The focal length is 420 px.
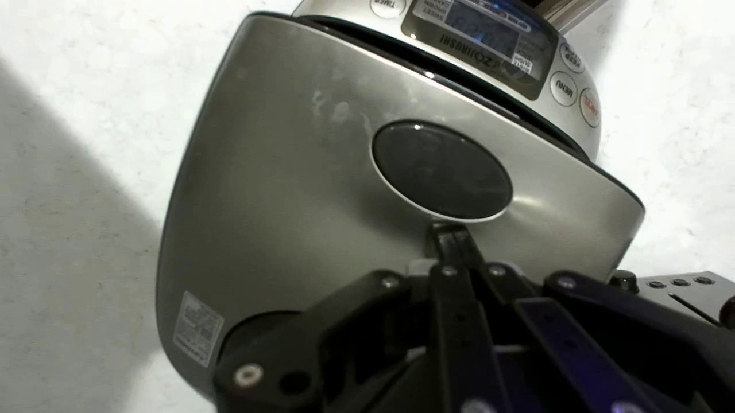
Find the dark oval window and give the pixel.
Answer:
(442,169)

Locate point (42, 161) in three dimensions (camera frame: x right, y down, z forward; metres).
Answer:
(-0.339, -0.048, 0.436)

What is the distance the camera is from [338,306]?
4.27 inches

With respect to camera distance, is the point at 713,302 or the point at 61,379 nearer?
the point at 713,302

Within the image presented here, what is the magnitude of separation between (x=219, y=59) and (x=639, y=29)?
1.380 ft

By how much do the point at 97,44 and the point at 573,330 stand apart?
0.481m

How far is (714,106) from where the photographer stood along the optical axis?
43.9cm

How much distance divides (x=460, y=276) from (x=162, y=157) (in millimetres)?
400

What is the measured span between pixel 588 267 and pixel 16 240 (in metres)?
0.550

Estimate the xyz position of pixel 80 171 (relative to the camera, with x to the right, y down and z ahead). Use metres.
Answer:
(-0.301, -0.038, 0.438)

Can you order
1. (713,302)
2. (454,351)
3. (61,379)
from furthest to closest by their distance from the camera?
1. (61,379)
2. (713,302)
3. (454,351)

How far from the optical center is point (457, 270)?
0.423 feet

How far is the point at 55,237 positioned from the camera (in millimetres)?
455

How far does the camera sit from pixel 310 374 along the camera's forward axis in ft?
0.287

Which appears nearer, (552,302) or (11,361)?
(552,302)

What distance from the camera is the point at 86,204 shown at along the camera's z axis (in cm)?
44.6

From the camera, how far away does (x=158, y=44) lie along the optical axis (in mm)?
411

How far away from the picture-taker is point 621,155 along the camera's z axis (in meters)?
0.451
